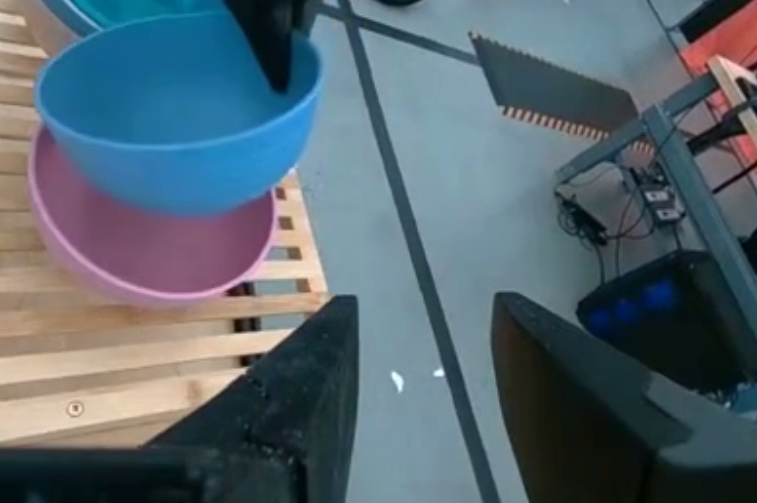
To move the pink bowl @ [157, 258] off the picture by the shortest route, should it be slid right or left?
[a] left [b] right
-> a
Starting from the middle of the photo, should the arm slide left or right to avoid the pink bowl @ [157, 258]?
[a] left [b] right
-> b
